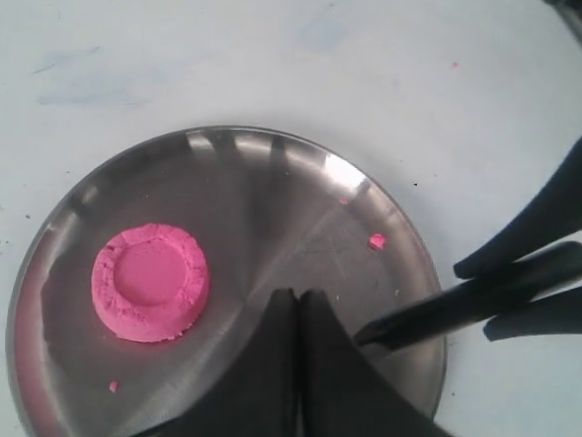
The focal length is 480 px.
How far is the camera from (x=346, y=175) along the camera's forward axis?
36.9cm

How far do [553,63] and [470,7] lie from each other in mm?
105

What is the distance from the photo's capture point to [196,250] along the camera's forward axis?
0.295 meters

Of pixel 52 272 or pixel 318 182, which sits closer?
pixel 52 272

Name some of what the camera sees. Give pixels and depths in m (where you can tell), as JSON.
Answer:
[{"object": "knife", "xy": [472, 302]}, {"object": "dough", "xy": [149, 282], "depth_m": 0.283}]

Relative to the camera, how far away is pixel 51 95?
0.369 m

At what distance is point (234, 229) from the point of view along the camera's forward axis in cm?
34.2

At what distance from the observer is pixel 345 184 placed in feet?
1.209

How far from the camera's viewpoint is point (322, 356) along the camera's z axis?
87 millimetres

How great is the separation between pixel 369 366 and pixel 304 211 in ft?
0.905

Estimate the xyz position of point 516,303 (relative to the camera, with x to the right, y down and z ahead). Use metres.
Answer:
(0.071, 0.026, 0.155)

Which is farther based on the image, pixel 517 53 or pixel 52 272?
pixel 517 53

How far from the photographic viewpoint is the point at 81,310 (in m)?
0.296

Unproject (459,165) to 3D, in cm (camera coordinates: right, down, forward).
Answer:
(14.2, -4.5, 40.9)

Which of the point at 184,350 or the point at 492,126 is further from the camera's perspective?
the point at 492,126

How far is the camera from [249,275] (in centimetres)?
32.8

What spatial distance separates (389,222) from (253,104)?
0.149m

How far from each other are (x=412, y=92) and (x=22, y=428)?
1.254ft
